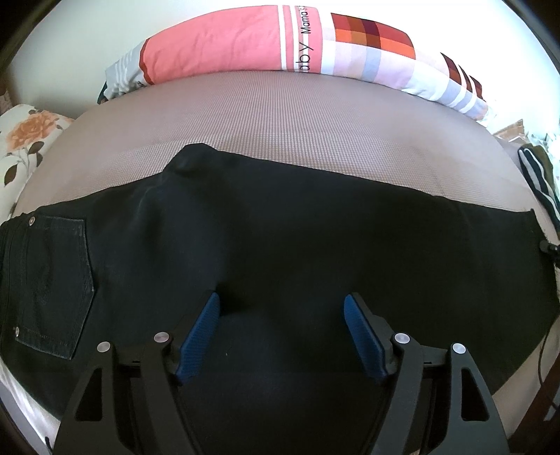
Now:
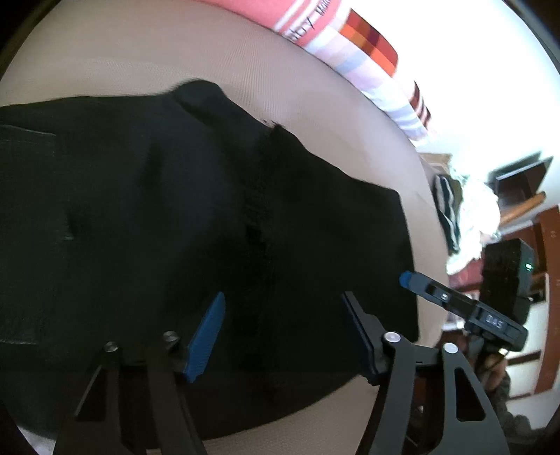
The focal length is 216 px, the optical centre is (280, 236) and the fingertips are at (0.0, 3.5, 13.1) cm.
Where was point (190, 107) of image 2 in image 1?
[183, 171]
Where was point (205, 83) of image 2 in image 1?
[194, 145]
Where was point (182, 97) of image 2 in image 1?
[176, 164]
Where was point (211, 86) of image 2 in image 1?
[202, 145]
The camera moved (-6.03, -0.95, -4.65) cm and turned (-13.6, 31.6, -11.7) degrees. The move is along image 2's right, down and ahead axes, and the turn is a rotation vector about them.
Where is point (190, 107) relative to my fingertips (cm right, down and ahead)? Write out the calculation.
Match in image 1: (183, 171)
Lens distortion: large, but it has little effect on this depth
Corrected for the turn = (183, 171) rotated by (13.6, -31.6, 11.7) degrees = (-40, -15)
Disparity in x = -40 − 190 = -230 px
Pixels from centre = -40 − 280 = -320 px
Depth = (focal length × move right − pixels from centre × move ahead) / disparity = (216 × (-6.03) − (-320) × (-4.65)) / (-230) = (-1302.48 − 1488) / (-230) = -2790.48 / (-230) = 12.1 cm
Right of the camera ≈ -6.3 cm
Down from the camera ≈ -9.0 cm
From the fingertips = (right, down, depth) − fingertips = (-6.3, -9.0, 12.1) − (0.0, 3.5, 13.1) = (-6.3, -12.5, -1.0) cm
Is that point where the fingertips would close? no
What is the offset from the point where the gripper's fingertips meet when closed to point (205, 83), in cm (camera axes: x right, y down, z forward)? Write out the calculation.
Match in image 1: (194, 145)
Lens distortion: large, but it has little effect on this depth
Corrected for the turn = (194, 145) rotated by (13.6, -31.6, 11.7) degrees = (-6, -55)
Disparity in x = -6 − 205 = -211 px
Pixels from centre = -6 − 280 = -286 px
Depth = (focal length × move right − pixels from centre × move ahead) / disparity = (216 × (-6.03) − (-286) × (-4.65)) / (-211) = (-1302.48 − 1329.9) / (-211) = -2632.38 / (-211) = 12.5 cm
Right of the camera ≈ -5.7 cm
Down from the camera ≈ -11.5 cm
From the fingertips = (right, down, depth) − fingertips = (-5.7, -11.5, 12.5) − (0.0, 3.5, 13.1) = (-5.7, -15.0, -0.6) cm
Is that point where the fingertips would close? no
